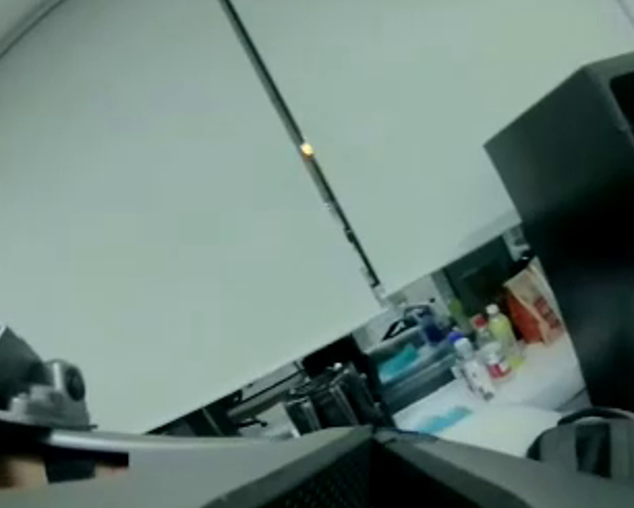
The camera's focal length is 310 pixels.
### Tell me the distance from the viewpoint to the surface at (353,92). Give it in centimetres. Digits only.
92.0

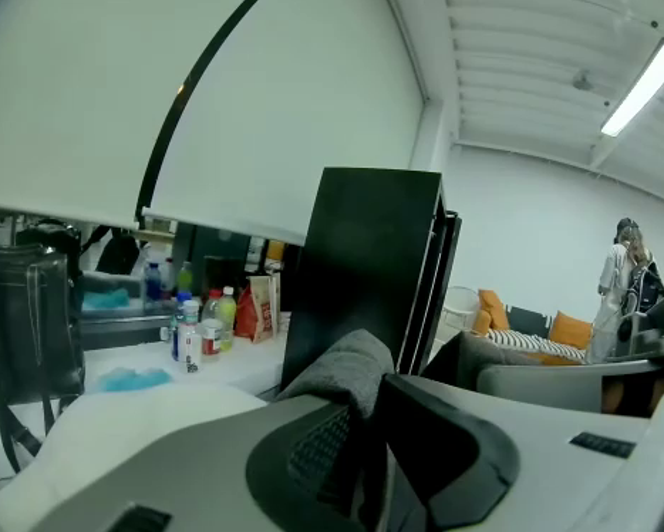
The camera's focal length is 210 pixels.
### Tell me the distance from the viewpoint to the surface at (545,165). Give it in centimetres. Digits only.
177.5

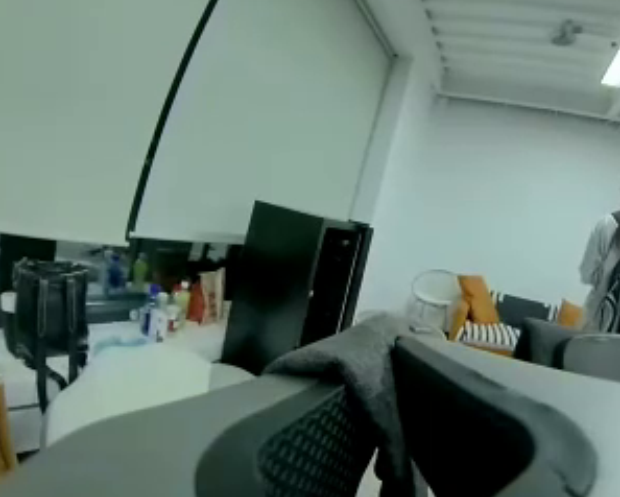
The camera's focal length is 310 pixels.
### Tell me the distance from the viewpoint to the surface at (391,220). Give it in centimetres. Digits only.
286.7

